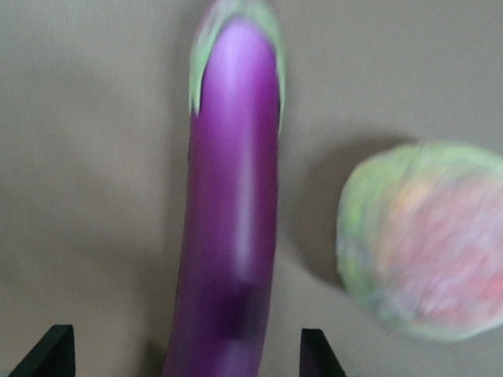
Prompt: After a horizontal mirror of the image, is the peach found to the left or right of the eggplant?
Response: left

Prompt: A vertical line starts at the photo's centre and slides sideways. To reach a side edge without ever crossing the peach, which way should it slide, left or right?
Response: left

